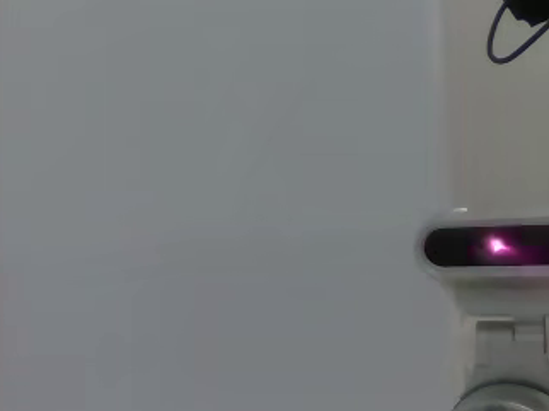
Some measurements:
Q: Point (282,0) — depth? Report lengths in centimetres.
A: 75.1 centimetres
Q: Not the pixel distance, the real one: how far is point (396,186) from point (82,289)? Report lengths in centimetres.
A: 23.9 centimetres
Q: Checking: how far is point (282,0) from point (57,144)? Report lengths in centimetres.
A: 19.8 centimetres
Q: How far into the scene is point (396,186), counting from the camera? Report lengths in centimetres.
A: 73.2 centimetres
Q: At what distance from the camera does point (82,289) appear? Report lengths in centimetres.
A: 75.8 centimetres
Q: Point (253,29) and point (432,62): distance? Report lengths in centimetres.
A: 12.9 centimetres
Q: Point (253,29) closer than 30 centimetres to the lens?
A: no
Q: How far does the camera sit from point (493,137)? Report lengths in centimetres.
A: 140.8 centimetres
